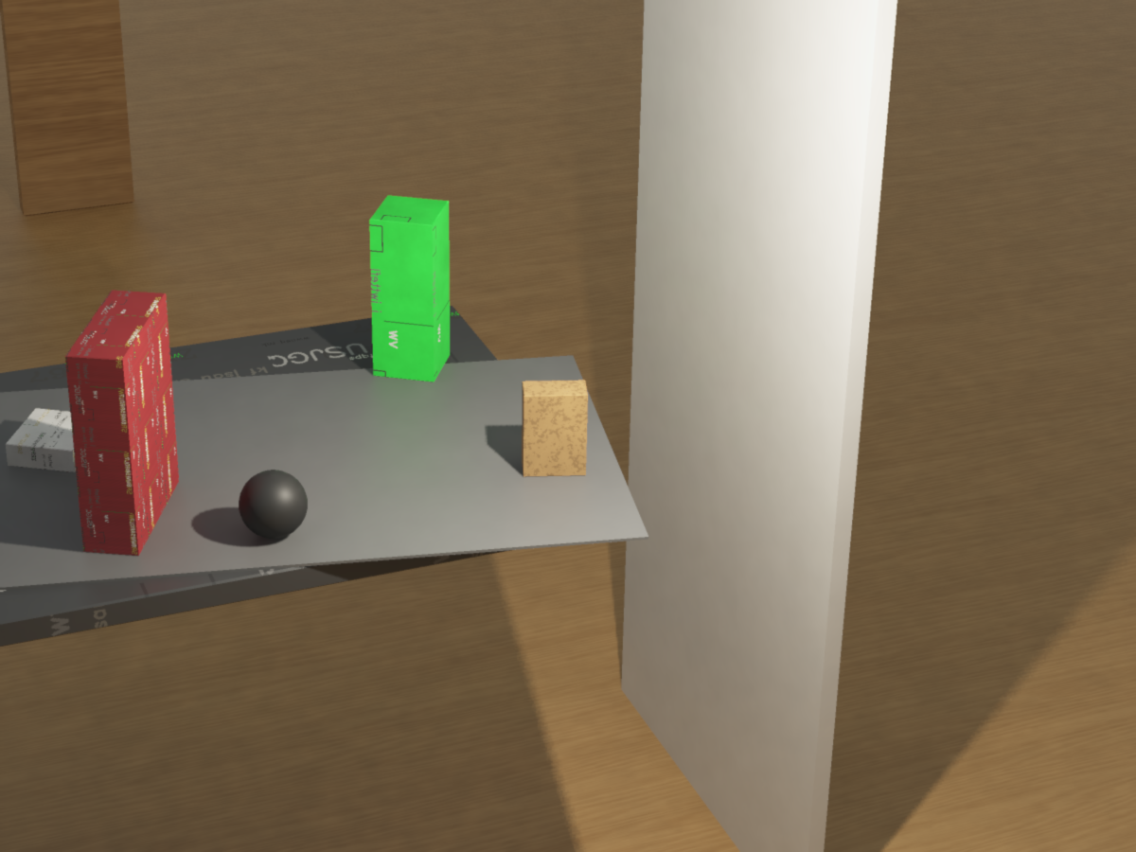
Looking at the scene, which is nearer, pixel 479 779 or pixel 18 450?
pixel 18 450

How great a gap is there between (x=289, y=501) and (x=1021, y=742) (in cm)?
123.2

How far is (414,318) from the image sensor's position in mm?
2502

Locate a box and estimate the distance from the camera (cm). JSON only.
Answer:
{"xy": [410, 288], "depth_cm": 248.6}

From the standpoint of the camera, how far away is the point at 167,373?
225.3cm

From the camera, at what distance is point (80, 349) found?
2.114 metres

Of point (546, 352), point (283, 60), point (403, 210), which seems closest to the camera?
point (403, 210)

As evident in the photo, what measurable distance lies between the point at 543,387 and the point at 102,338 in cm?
45.1

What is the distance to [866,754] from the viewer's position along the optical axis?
2.976 meters

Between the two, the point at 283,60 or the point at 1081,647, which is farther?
the point at 283,60

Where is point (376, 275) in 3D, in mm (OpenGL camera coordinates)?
(-208, 164, -2487)

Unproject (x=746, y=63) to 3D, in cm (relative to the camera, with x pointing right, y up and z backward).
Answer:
(18.9, 38.3, -242.5)

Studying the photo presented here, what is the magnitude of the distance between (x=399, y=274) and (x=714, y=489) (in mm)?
476

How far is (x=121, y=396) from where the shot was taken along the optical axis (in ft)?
6.940

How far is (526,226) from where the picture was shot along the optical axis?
14.824 ft

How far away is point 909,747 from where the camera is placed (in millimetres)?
2991

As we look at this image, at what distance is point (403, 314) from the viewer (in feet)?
8.212

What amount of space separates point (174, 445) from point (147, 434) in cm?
10.5
